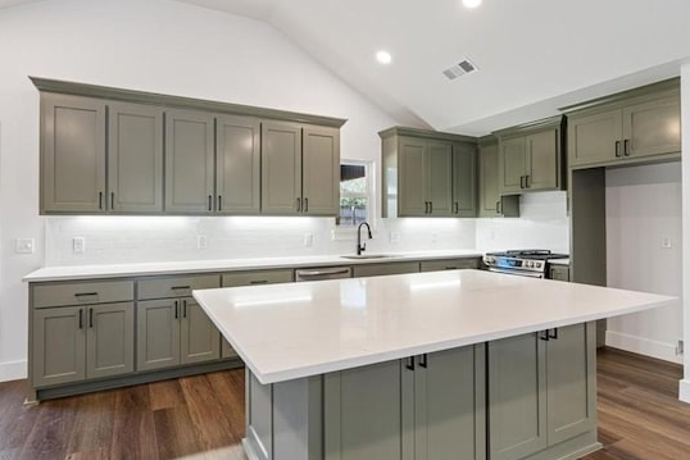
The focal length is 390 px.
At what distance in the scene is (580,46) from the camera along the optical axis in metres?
3.12

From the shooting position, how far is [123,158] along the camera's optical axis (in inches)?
127

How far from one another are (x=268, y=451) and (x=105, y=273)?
78.0 inches

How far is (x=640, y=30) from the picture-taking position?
2.82 metres

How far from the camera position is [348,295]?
2.16m

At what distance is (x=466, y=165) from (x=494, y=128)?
592 millimetres

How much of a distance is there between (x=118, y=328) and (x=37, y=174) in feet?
5.08

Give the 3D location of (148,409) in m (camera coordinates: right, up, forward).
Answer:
(-1.41, -1.29, 2.74)

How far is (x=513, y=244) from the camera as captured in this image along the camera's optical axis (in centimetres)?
516

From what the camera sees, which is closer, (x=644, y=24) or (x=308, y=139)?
(x=644, y=24)

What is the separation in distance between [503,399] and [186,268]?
254 cm

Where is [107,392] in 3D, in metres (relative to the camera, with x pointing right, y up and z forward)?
(-1.88, -1.28, 3.00)

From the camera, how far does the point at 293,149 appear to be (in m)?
4.02

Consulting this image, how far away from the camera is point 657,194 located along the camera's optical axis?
156 inches

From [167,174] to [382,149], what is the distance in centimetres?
266

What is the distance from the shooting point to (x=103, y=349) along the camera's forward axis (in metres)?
2.94

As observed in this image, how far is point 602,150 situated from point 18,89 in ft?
16.9

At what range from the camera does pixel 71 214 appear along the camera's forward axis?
3042 millimetres

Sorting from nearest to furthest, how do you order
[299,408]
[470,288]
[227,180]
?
[299,408], [470,288], [227,180]

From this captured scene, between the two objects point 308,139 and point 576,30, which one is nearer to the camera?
point 576,30

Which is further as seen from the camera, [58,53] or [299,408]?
[58,53]

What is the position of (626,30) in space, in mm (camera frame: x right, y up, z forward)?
(1951, 1397, 2858)

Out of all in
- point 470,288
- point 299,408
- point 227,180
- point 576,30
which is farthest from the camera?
point 227,180
